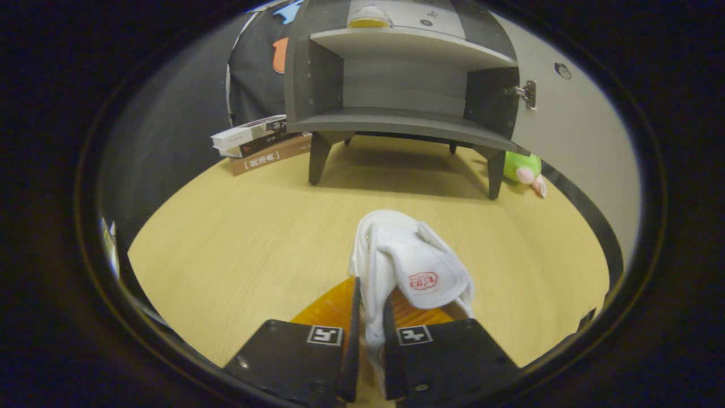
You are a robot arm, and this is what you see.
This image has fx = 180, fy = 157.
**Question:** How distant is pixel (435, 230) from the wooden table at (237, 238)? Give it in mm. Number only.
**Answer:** 281

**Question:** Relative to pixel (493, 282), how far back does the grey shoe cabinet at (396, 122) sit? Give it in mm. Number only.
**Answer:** 78

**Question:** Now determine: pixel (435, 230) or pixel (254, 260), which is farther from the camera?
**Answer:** pixel (435, 230)

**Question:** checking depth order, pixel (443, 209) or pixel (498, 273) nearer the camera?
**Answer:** pixel (498, 273)

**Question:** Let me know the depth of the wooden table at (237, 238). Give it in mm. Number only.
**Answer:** 199

